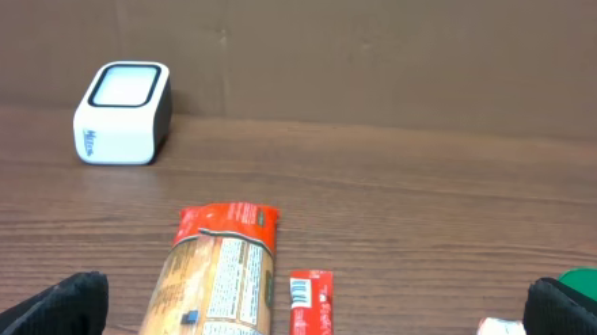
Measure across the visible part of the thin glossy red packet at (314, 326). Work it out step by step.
Actual size ≈ 2.8 cm
Endpoints: (291, 326), (331, 326)
Apparent size = 331 - 291 = 40 px
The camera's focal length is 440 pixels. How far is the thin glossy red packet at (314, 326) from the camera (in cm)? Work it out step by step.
Depth = focal length · actual size / apparent size = 440 · 2.8 / 40 = 30.8 cm
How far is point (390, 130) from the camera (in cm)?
62.0
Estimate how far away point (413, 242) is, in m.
0.400
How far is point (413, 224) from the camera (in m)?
0.426
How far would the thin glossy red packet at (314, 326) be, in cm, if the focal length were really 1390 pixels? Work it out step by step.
Depth = focal length · actual size / apparent size = 1390 · 2.8 / 40 = 97.3 cm
